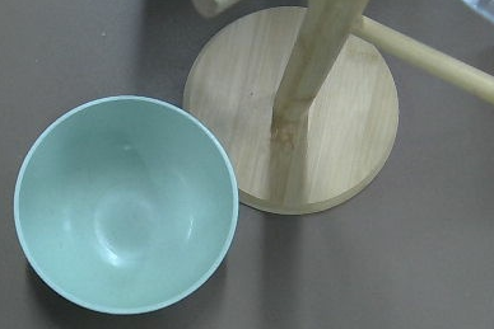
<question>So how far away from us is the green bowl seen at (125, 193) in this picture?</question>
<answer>40 cm</answer>
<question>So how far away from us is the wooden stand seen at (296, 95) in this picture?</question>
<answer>36 cm</answer>
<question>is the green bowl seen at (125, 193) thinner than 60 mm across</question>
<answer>no</answer>
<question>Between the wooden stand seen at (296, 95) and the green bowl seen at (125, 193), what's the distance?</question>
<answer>13 cm</answer>
